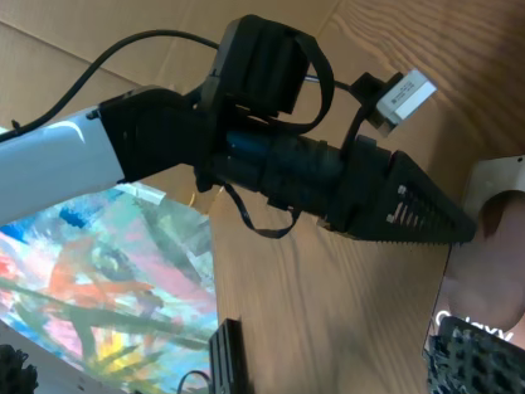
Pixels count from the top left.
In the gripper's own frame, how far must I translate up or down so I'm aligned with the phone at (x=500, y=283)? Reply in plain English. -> For the arm to point straight at the phone at (x=500, y=283), its up/down shift in the gripper's own frame is 3.4 inches down.
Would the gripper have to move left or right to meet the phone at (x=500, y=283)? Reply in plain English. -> The phone is positioned to the gripper's right.
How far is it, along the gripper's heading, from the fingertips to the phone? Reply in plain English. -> The fingertips would draw level with the phone after a forward move of 6.3 inches.
